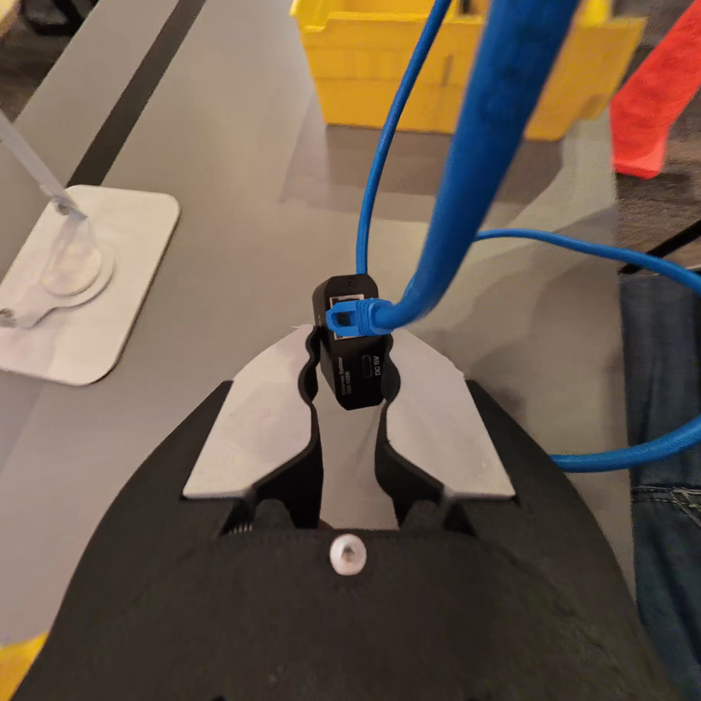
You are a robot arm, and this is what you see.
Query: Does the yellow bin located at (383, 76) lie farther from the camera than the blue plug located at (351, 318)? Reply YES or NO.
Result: YES
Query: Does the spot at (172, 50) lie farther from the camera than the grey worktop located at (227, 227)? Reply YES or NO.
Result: YES
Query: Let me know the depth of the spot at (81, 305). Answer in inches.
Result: 12.0 inches
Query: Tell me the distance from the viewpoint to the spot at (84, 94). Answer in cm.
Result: 41.3 centimetres
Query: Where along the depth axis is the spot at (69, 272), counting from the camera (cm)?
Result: 31.0 centimetres
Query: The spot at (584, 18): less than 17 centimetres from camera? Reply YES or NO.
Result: NO
